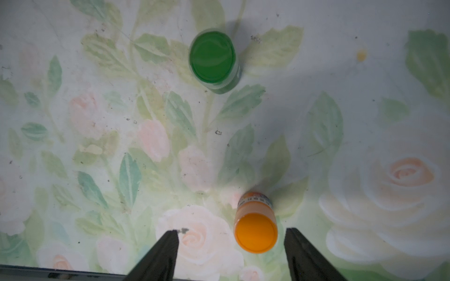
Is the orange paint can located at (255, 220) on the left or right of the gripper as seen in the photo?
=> right
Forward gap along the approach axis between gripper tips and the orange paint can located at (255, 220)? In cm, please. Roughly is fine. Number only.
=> 2
